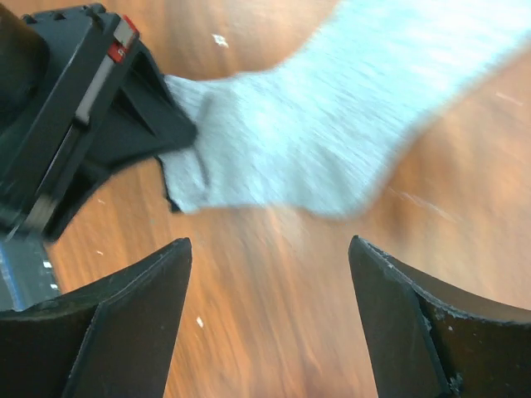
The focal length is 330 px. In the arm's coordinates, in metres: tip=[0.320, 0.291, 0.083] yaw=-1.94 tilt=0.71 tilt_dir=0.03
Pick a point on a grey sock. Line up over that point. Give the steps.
Grey sock: at (310, 133)
Where the gripper would land: (304, 207)
Error right in the image ≈ 0.005 m
Error up in the image ≈ 0.048 m
Image right, in the arm's axes = (cos(yaw), sin(yaw)) = (cos(-1.94), sin(-1.94)) = (-0.361, -0.933)
Image up, in the arm's axes = (-sin(yaw), cos(yaw)) = (0.933, -0.361)
Move = error right × image right + error up × image up = 0.005 × (-0.361, -0.933) + 0.048 × (0.933, -0.361) = (0.043, -0.022) m
Target = tip + move = (0.320, 0.291) + (0.043, -0.022) = (0.363, 0.269) m
Length of the move = √(0.043² + (-0.022)²) = 0.048 m
Lined up before the move (within 0.02 m)? 0.048 ≥ 0.02, so no
